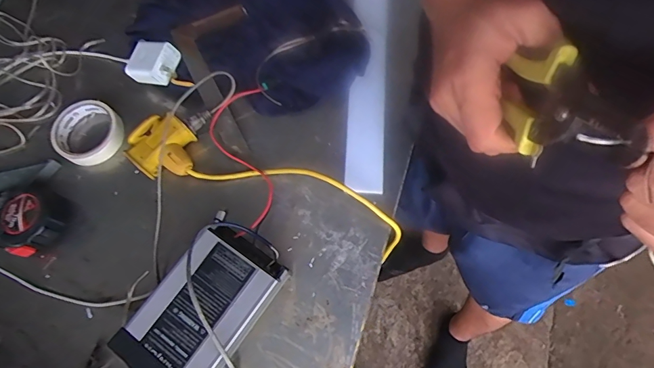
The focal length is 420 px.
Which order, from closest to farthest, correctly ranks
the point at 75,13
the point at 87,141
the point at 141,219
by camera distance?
the point at 141,219 → the point at 87,141 → the point at 75,13

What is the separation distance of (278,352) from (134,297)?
19.0 cm

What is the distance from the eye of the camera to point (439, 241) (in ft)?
3.87

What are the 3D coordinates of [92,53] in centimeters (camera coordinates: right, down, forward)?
(-38.0, -21.2, 67.8)

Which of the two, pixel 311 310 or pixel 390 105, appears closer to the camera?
pixel 311 310

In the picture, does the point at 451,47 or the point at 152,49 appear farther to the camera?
the point at 152,49

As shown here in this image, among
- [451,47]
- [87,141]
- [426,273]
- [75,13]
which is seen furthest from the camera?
[426,273]

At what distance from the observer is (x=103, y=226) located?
0.55m

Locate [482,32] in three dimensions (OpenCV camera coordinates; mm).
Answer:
(94, -92, 254)

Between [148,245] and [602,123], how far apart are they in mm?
498

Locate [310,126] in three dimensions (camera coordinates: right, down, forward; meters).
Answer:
(-0.023, -0.079, 0.582)

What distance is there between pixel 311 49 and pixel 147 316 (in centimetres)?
41.2

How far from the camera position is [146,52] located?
1.946 ft

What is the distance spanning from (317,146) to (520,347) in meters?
0.95

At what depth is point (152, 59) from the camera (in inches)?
22.97

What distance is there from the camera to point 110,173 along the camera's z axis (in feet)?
2.04

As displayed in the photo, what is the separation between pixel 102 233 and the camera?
0.55 meters

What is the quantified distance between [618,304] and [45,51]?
149.2 centimetres

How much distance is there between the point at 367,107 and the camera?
22.82 inches

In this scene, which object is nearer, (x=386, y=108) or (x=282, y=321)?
(x=282, y=321)

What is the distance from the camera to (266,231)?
0.54 m

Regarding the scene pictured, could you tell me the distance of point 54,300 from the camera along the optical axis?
21.04 inches

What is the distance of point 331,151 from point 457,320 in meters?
0.65
